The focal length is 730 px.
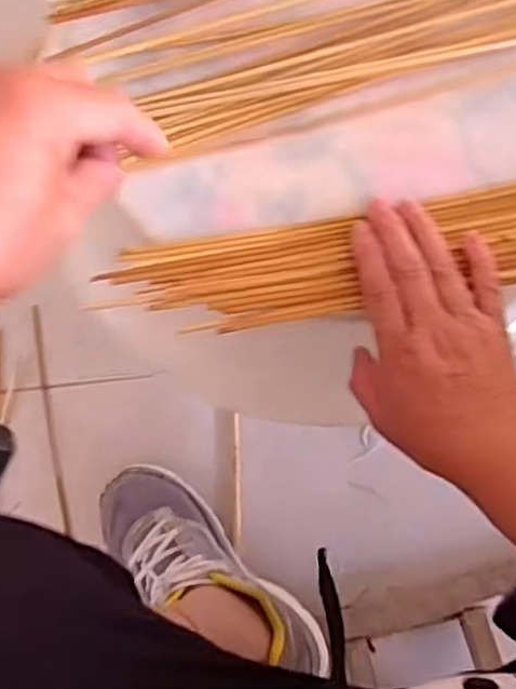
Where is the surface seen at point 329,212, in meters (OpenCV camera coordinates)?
(0.043, -0.080, 0.432)

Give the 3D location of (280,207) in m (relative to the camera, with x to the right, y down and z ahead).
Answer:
(0.013, -0.082, 0.432)

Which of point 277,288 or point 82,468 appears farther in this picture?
point 82,468

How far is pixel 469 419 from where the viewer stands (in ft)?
1.315

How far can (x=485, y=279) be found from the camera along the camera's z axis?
416 millimetres

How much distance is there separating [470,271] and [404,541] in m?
0.371

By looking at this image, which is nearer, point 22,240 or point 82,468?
point 22,240

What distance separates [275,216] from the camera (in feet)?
1.415

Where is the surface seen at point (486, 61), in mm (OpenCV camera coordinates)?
(143, -177, 437)

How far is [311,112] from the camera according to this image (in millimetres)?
435

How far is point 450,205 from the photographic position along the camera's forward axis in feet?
1.393

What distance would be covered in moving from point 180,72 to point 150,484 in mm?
408

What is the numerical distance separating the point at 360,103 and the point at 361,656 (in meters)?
0.499

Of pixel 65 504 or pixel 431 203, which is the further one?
pixel 65 504

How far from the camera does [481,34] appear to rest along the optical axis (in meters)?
0.437

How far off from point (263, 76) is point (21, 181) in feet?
0.792

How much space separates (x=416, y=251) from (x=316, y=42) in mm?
146

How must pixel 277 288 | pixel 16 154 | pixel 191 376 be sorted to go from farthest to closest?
pixel 191 376 > pixel 277 288 > pixel 16 154

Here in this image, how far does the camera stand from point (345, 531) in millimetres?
730

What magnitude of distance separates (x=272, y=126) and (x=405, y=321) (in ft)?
0.471

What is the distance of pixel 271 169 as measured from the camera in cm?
43.4

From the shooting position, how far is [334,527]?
0.734 meters

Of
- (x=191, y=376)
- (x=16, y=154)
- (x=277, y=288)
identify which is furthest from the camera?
(x=191, y=376)
